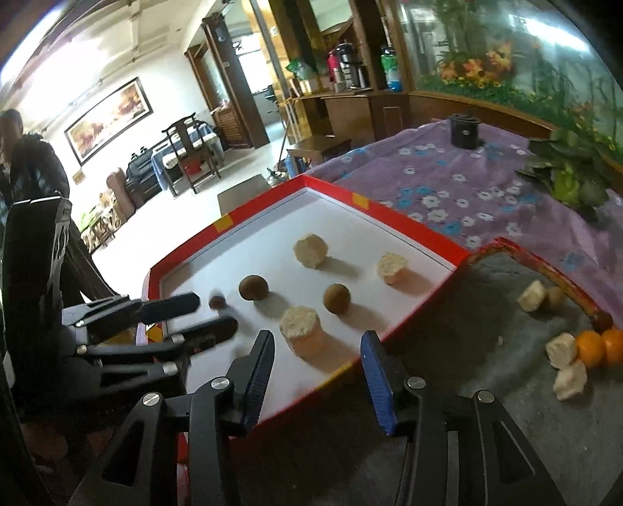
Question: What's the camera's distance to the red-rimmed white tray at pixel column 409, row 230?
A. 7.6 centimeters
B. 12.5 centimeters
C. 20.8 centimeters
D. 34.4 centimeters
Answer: C

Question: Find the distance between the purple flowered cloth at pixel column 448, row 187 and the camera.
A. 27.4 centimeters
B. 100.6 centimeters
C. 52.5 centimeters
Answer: A

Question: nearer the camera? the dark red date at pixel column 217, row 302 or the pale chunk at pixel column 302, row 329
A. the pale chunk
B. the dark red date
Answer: A

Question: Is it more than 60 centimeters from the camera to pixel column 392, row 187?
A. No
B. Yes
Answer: A

